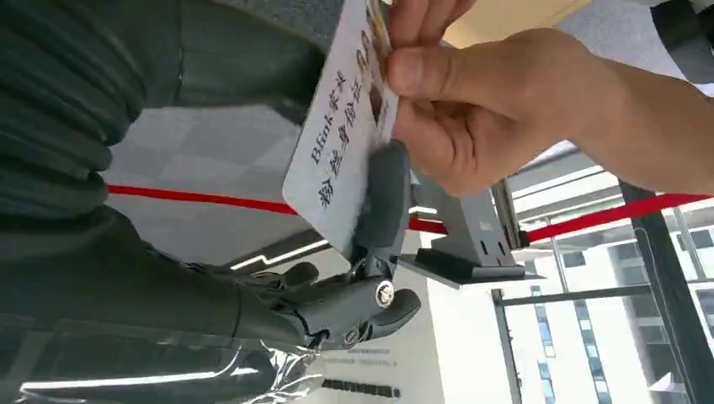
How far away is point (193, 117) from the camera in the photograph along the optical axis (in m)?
2.095

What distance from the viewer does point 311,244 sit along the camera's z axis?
14.208 ft

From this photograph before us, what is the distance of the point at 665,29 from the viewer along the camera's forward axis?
26.34 inches

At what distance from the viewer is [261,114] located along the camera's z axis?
84.08 inches

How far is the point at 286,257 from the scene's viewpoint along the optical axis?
4.672 meters

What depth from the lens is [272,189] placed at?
333.2 centimetres
